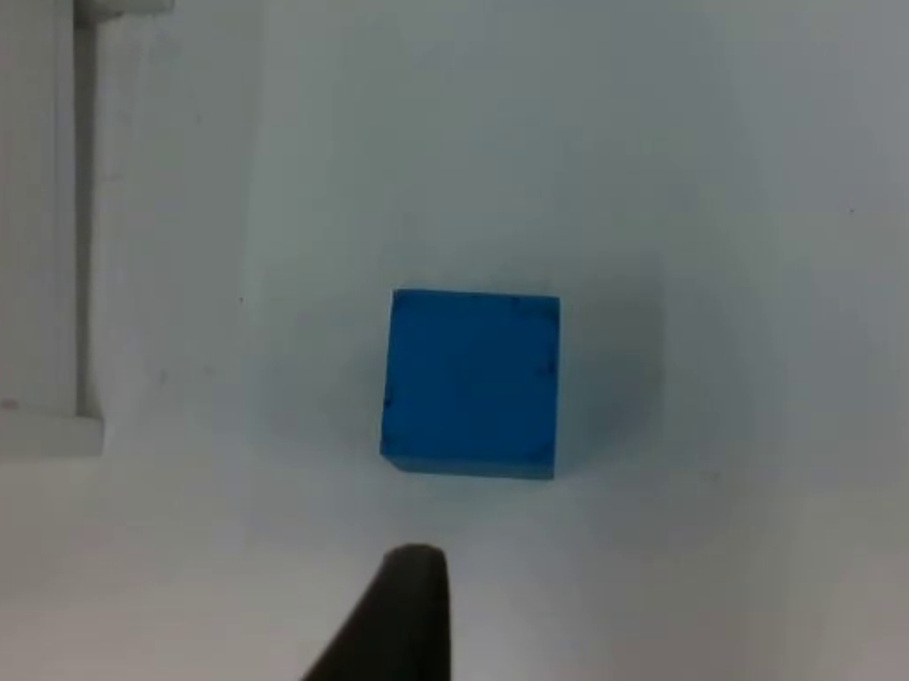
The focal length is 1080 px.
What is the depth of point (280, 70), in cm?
39.9
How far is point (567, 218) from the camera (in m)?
0.38
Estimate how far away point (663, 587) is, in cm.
34.3
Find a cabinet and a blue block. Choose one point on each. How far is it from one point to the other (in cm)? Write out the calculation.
Cabinet: pixel (34, 227), depth ~ 34.2 cm
Blue block: pixel (471, 384), depth ~ 31.2 cm
Difference in the image plane ~ 14.5 cm
Depth difference = 34.2 - 31.2 = 3.0 cm
Total distance = sqrt(difference in the image plane**2 + depth difference**2) = sqrt(14.5**2 + 3.0**2) = 14.8 cm
